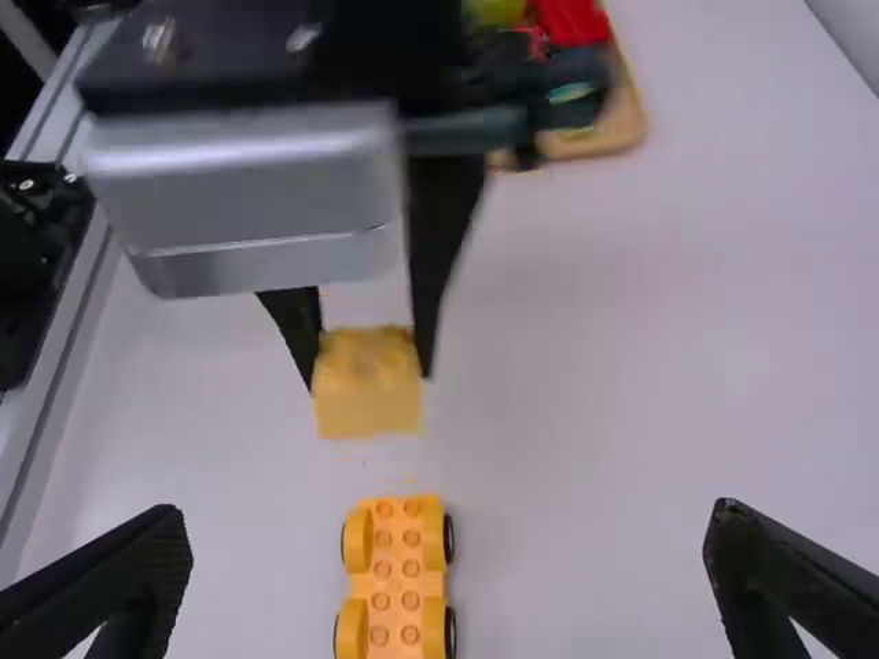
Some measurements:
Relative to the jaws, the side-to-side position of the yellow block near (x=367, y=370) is 24 millimeters left.
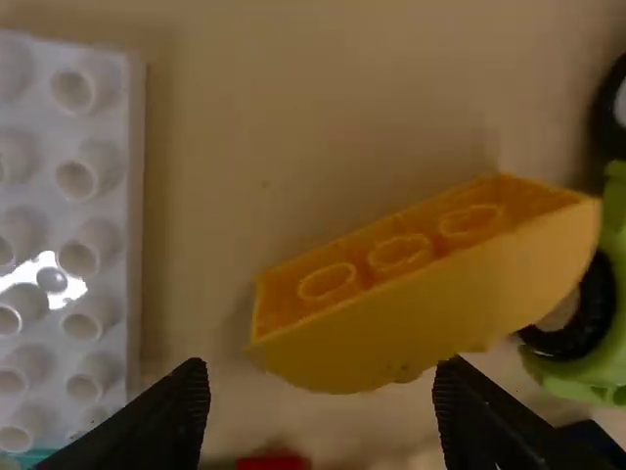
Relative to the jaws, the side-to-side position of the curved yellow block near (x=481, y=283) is 29 millimeters right.
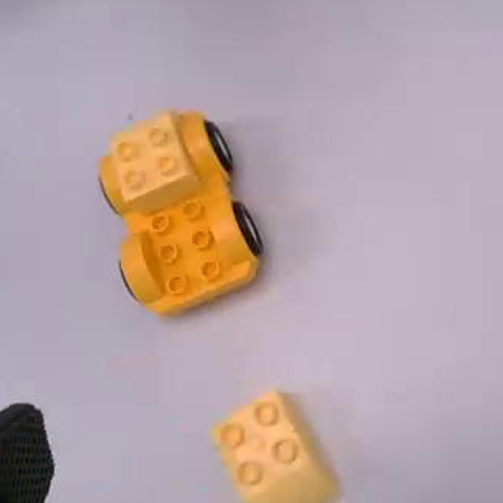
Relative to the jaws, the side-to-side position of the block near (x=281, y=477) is 21 millimeters left.
